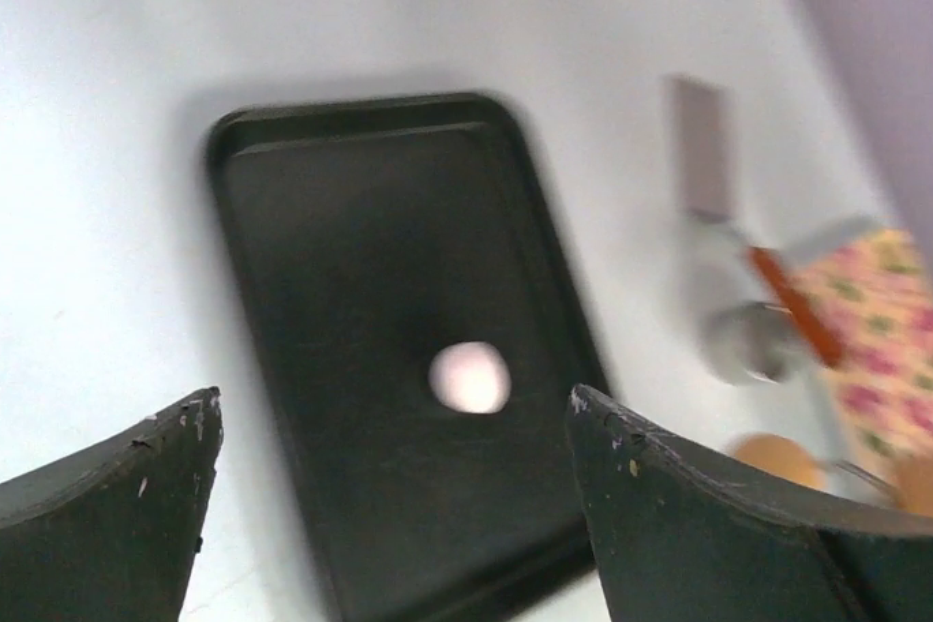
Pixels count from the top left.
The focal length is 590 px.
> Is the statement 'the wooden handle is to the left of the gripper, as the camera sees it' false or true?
false
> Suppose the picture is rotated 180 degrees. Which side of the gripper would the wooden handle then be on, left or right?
left
